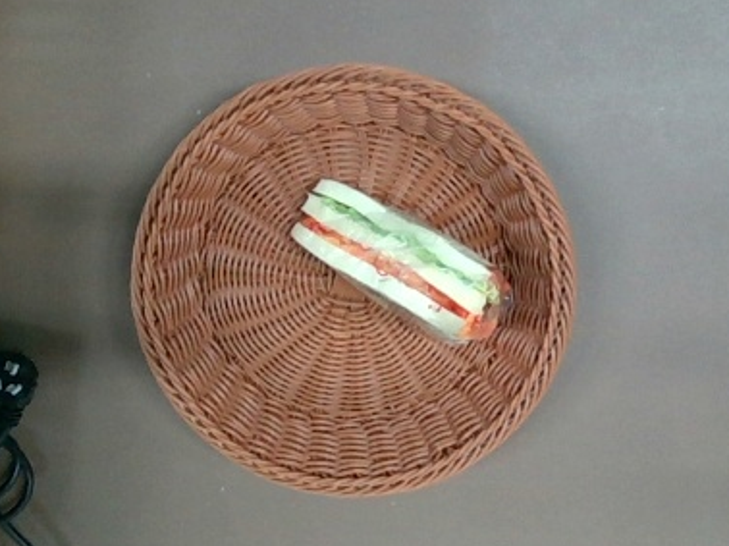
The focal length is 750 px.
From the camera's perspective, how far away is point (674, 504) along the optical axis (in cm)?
58.7

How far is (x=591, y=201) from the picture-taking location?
533 mm

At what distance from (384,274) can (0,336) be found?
0.31m

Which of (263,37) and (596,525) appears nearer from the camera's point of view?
(263,37)

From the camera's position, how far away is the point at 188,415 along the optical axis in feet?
1.68

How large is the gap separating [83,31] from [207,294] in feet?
0.65

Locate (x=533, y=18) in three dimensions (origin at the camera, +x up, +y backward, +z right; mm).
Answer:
(172, -504, 114)

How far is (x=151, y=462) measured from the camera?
583 millimetres

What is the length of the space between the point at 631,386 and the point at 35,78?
0.49 meters

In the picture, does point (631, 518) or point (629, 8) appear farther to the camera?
point (631, 518)

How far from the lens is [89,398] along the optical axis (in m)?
0.57

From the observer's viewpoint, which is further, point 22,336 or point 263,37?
point 22,336

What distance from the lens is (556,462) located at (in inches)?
22.83

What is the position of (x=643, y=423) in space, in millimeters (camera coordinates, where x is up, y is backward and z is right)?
(-115, -571, 213)

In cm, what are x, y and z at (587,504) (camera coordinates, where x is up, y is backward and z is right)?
(-18.2, -58.8, 17.5)

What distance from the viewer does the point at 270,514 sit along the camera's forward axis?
59.2cm

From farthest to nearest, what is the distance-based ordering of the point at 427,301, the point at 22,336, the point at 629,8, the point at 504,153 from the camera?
the point at 22,336
the point at 629,8
the point at 504,153
the point at 427,301

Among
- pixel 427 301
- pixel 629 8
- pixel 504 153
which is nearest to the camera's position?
pixel 427 301

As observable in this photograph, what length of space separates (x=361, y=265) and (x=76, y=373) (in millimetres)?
255

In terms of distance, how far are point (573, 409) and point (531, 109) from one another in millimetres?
228

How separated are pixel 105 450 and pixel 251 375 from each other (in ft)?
0.46

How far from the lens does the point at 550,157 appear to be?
0.53 meters

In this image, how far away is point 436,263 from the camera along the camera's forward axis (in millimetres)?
432
